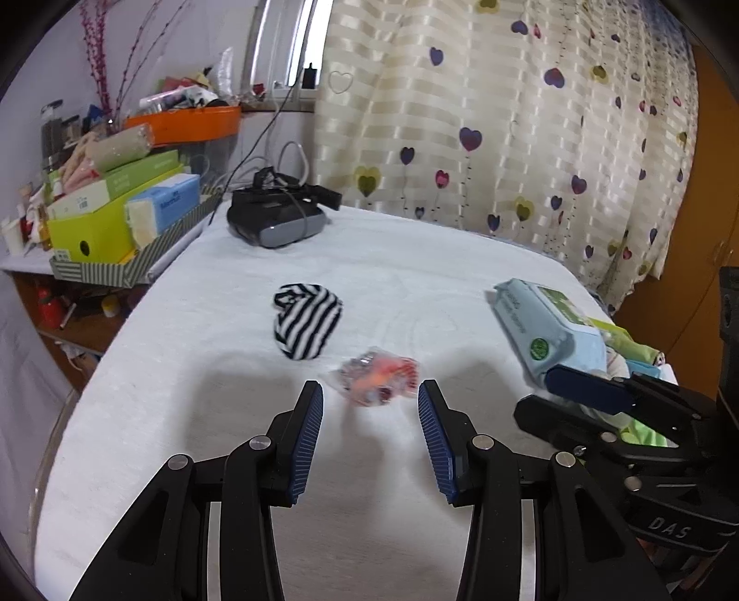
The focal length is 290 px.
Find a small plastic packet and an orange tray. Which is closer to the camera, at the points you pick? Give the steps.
Small plastic packet: at (376, 376), depth ≈ 21.0 cm
Orange tray: at (185, 123), depth ≈ 40.1 cm
Depths: 21.0 < 40.1
Closer to the camera: small plastic packet
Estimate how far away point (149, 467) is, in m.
0.130
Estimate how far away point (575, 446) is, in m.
0.089
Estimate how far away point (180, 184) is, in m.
0.342
